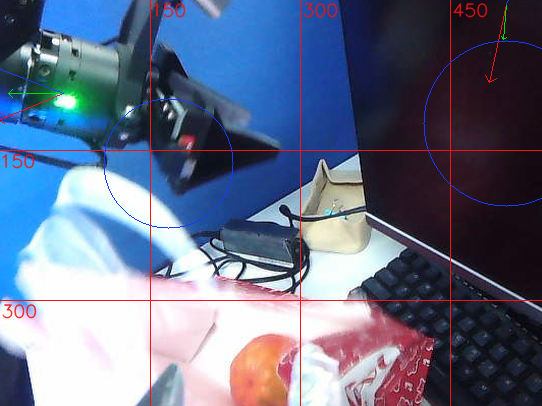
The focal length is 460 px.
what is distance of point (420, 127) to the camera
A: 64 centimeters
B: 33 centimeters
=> B
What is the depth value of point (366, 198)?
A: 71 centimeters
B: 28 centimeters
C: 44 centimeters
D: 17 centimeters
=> C
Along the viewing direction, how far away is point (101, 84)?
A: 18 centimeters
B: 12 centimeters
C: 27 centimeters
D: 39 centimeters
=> C
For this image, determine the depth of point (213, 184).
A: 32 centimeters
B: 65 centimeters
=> B
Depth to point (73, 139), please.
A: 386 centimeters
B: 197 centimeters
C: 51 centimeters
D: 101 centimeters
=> C
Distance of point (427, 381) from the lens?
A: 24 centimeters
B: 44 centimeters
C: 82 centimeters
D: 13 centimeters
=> B
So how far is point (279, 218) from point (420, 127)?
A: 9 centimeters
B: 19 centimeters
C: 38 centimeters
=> C
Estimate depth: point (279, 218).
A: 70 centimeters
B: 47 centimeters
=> A
